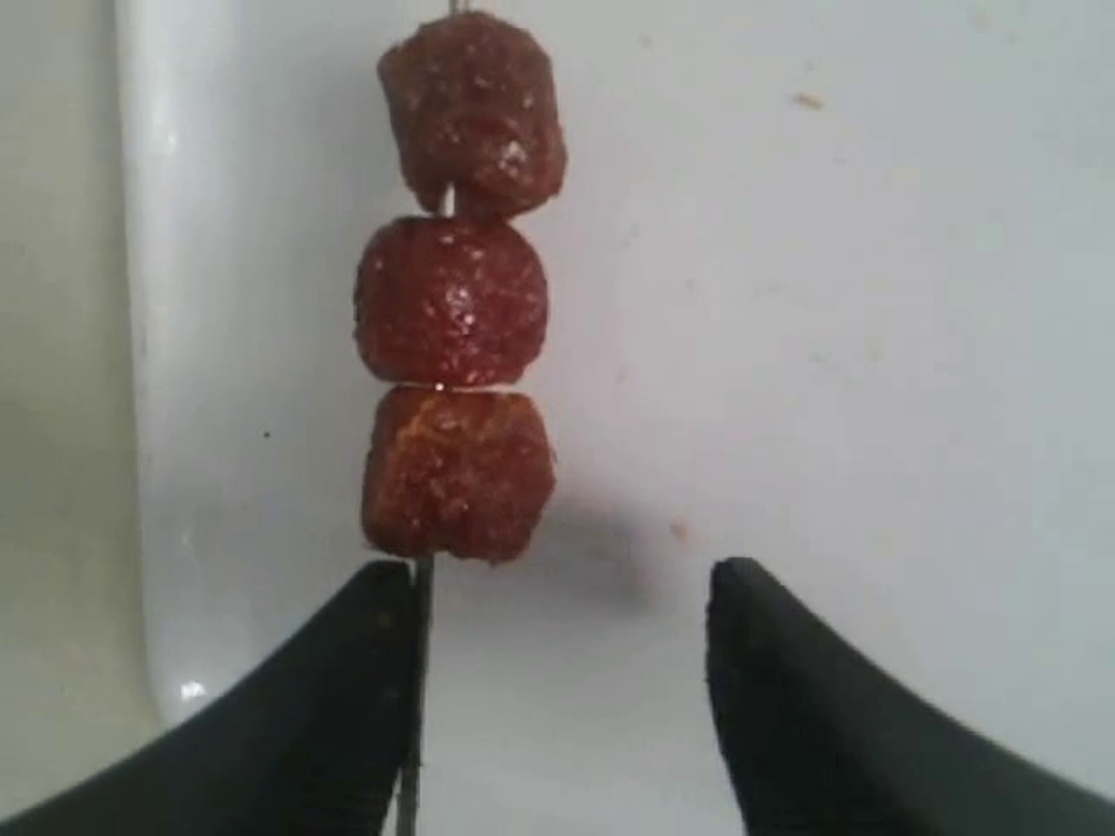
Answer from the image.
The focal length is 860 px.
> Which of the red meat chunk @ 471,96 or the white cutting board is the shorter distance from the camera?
The red meat chunk
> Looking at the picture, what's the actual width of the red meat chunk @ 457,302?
1.0 inches
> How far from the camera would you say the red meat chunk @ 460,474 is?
4.1 inches
